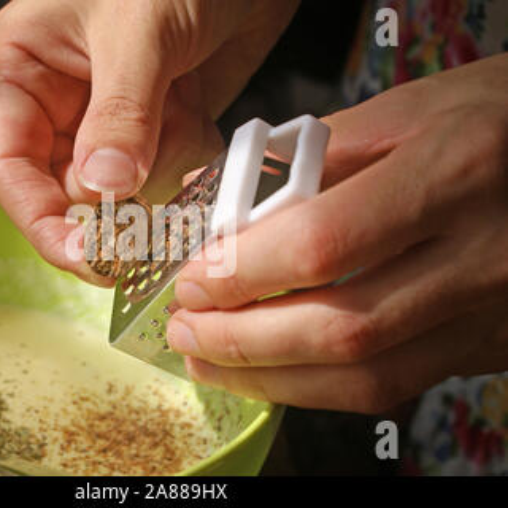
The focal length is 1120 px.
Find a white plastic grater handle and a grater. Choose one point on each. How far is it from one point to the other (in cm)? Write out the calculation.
White plastic grater handle: at (250, 167), depth ≈ 30.4 cm
Grater: at (224, 210), depth ≈ 30.6 cm
Gap across the image ≈ 1.3 cm
Depth gap = 30.6 − 30.4 = 0.2 cm
Straight-line distance = √(gap across the image² + depth gap²) = √(1.3² + 0.2²) = 1.3 cm
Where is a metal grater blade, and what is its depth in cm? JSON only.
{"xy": [161, 275], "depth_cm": 33.3}
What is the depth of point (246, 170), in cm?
30.3
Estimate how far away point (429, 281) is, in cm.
30.8
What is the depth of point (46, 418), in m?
0.413
